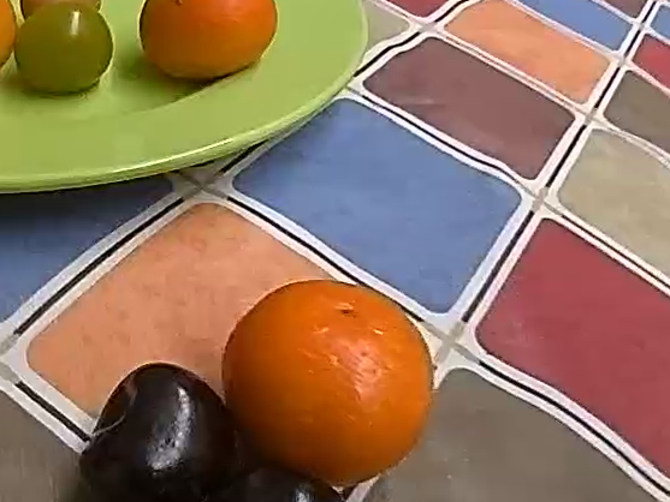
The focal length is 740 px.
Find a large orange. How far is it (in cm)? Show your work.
Pixel: (327, 381)
Endpoints: (226, 341), (427, 417)
Apparent size = sqrt((427 - 226)**2 + (417 - 341)**2) = 215 px
True size ~ 3.9 cm
Distance = focal length * true size / apparent size = 740 * 3.9 / 215 = 13.4 cm
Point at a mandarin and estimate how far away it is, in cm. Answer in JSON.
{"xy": [207, 21], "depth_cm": 19.5}
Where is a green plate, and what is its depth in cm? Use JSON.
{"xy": [66, 150], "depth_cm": 16.9}
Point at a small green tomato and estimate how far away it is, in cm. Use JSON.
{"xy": [63, 48], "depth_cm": 19.1}
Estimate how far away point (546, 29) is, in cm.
31.8
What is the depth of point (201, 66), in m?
0.202
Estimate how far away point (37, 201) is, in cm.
17.9
